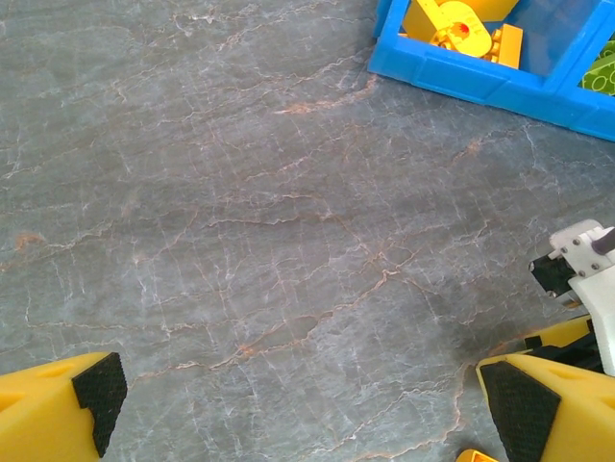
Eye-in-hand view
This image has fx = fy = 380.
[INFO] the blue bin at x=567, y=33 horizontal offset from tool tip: right: 20.1 cm
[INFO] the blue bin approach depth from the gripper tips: 26.5 cm
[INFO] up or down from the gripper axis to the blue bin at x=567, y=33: up
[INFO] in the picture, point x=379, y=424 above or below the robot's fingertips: below
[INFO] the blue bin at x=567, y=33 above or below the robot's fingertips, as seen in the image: above
